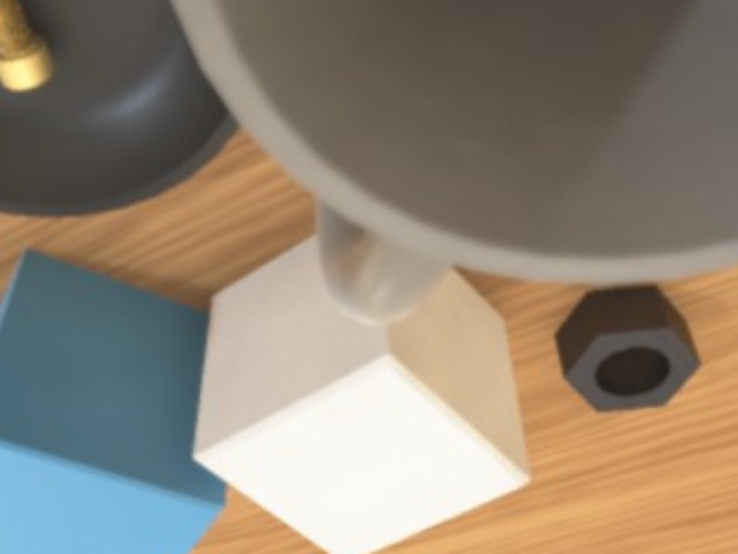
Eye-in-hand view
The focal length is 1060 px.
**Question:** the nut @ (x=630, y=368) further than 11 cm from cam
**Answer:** Yes.

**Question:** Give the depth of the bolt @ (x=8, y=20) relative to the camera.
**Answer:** The estimated depth of the bolt @ (x=8, y=20) from the camera is 17.2 cm.

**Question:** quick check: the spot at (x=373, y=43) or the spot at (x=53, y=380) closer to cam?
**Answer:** For the spot at (x=373, y=43) versus the spot at (x=53, y=380), closer to the camera is the spot at (x=373, y=43).

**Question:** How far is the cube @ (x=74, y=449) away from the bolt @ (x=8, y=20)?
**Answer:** In the real scene, the cube @ (x=74, y=449) and the bolt @ (x=8, y=20) are separated by 7.7 cm, point to point.

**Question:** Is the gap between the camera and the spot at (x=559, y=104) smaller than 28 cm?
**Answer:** Yes.

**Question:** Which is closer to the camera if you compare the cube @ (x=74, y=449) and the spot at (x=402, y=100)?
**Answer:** For the cube @ (x=74, y=449) versus the spot at (x=402, y=100), closer to the camera is the spot at (x=402, y=100).

